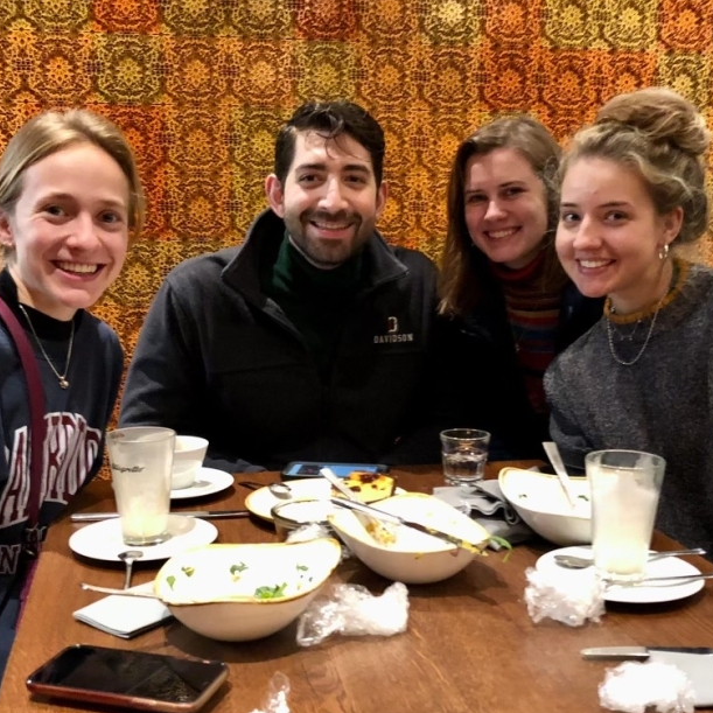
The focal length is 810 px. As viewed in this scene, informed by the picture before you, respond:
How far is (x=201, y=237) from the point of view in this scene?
2.81 m

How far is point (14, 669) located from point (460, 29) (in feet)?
8.54

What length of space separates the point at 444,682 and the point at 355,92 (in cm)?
237

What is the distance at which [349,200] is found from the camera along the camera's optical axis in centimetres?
209

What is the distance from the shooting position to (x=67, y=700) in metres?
0.75

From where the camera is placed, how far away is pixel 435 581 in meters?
1.01

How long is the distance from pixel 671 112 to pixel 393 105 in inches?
54.0

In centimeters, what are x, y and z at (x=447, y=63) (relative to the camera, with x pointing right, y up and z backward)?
(32, 103, -285)

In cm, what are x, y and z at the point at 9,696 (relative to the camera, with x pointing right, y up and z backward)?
(-32, -32, -75)

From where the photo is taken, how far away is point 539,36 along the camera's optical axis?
9.53 ft

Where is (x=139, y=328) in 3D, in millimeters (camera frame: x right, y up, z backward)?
(-758, 98, -2838)

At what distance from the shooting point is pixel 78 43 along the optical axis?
265 centimetres

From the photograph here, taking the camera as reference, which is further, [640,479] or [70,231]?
[70,231]

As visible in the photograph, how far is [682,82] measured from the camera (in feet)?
9.90

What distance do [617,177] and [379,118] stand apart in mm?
1424

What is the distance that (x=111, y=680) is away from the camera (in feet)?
2.48

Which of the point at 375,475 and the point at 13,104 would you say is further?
the point at 13,104

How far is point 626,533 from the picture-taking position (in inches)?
38.7

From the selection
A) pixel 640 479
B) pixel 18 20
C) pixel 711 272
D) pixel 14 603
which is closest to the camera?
pixel 640 479

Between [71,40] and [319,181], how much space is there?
1.16m

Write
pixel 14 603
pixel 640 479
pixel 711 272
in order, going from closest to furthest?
1. pixel 640 479
2. pixel 14 603
3. pixel 711 272

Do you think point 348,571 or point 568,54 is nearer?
point 348,571

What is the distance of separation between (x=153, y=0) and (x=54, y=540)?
2087 millimetres
